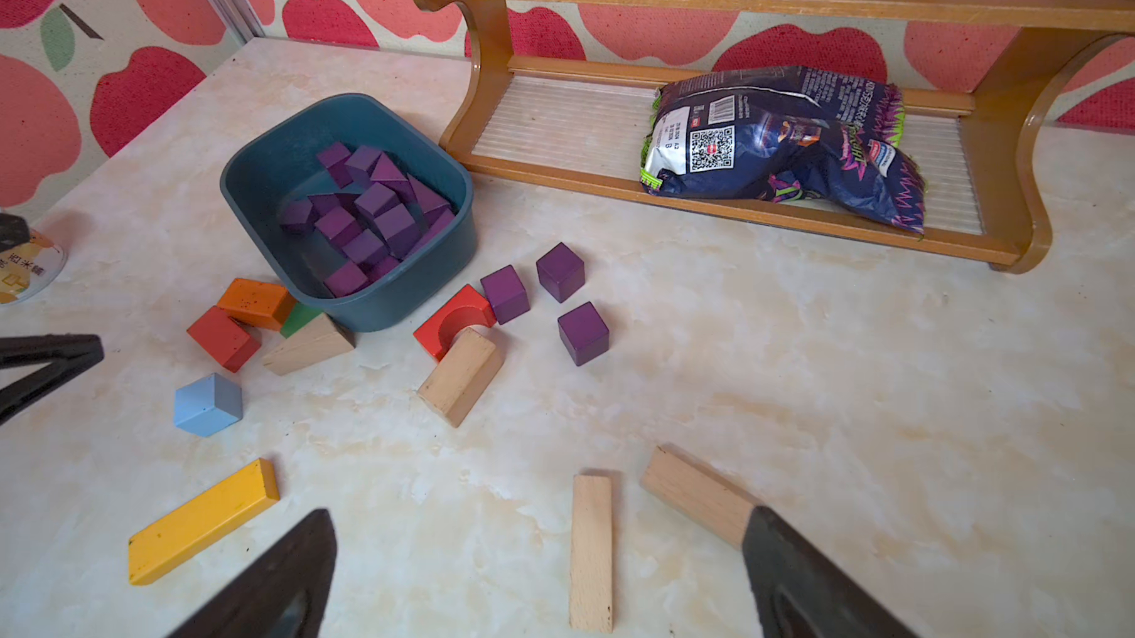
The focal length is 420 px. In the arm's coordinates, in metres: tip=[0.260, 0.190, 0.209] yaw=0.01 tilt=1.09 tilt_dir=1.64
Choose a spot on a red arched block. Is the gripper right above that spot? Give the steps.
Red arched block: at (467, 310)
Where the gripper would land: (574, 586)
Offset right in the image ≈ -0.076 m
Offset up in the image ≈ 0.171 m
Image right, in the arm's axes = (cos(yaw), sin(yaw)) = (cos(0.01), sin(0.01)) = (1.000, 0.010)
Image up, in the arm's axes = (-sin(yaw), cos(yaw)) = (-0.010, 1.000)
Move = offset right × image right + offset up × image up = -0.076 × (1.000, 0.010) + 0.171 × (-0.010, 1.000) = (-0.078, 0.170) m
Goal = tip + move = (0.260, 0.190) + (-0.078, 0.170) = (0.182, 0.360) m
Length of the move = √((-0.078)² + 0.170²) = 0.187 m
Lined up (within 0.02 m)? 0.187 ≥ 0.02, so no
